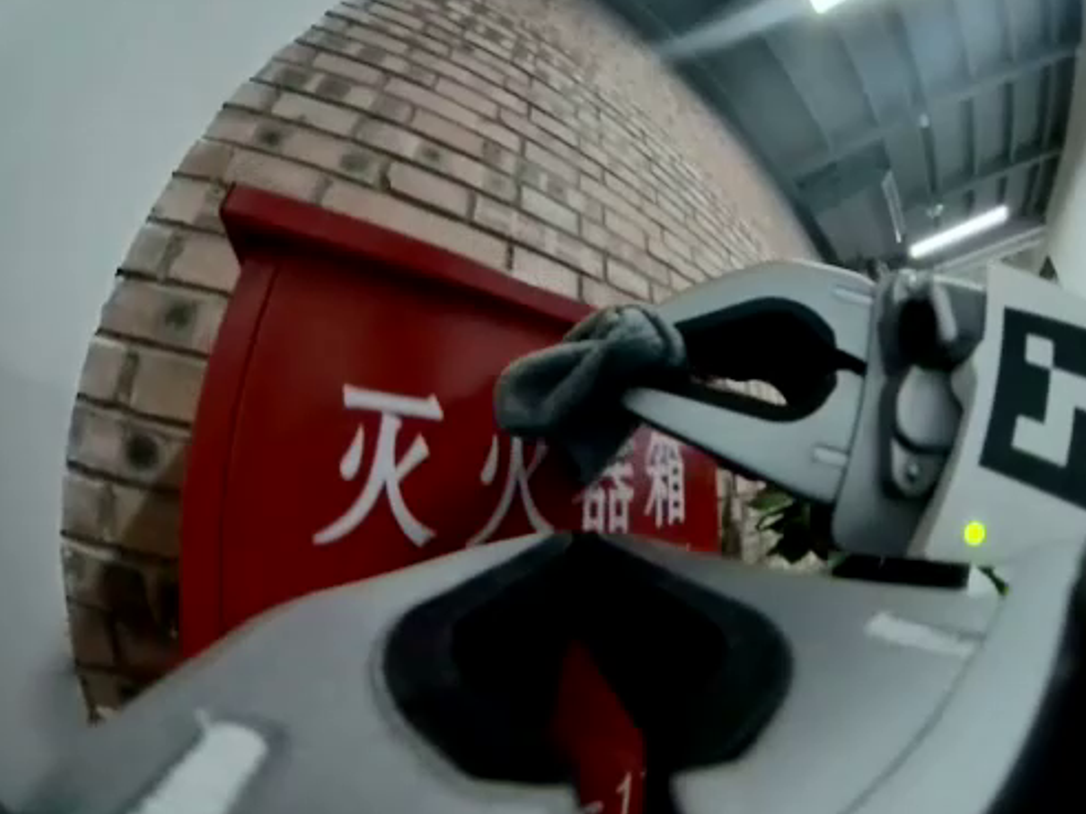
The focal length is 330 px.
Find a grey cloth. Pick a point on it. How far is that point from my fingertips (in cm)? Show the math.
Where the fingertips would meet: pixel (580, 521), depth ≈ 11.0 cm
Grey cloth: pixel (561, 393), depth ≈ 11.5 cm
Ahead = object depth - fingertip depth = 11.5 - 11.0 = 0.5 cm
Right of the fingertips ≈ -0.7 cm
Down from the fingertips ≈ -4.5 cm
Distance = √(ahead² + right² + down²) = √(0.5² + (-0.7)² + (-4.5)²) = 4.6 cm
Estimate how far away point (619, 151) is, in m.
0.703
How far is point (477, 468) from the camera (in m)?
0.145
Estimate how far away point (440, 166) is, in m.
0.403
